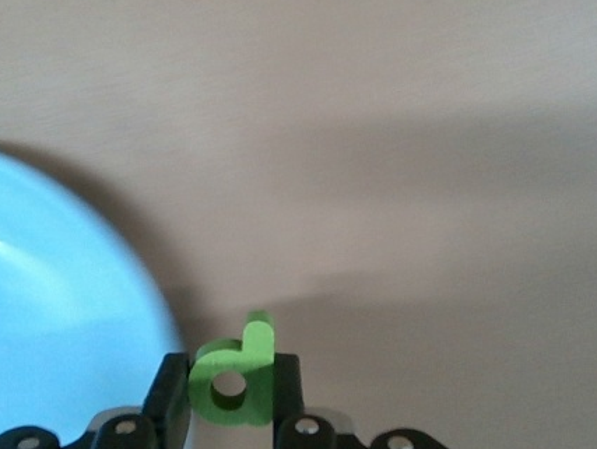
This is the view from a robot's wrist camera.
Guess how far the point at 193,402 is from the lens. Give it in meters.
0.149 meters, roughly.

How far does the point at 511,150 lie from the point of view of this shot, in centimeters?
Estimated at 20.7 centimeters.

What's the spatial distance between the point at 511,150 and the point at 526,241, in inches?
About 1.4 inches, straight-line.

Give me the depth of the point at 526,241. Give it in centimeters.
21.3 centimeters.

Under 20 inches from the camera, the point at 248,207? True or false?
True.

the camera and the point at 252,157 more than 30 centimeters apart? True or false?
False.

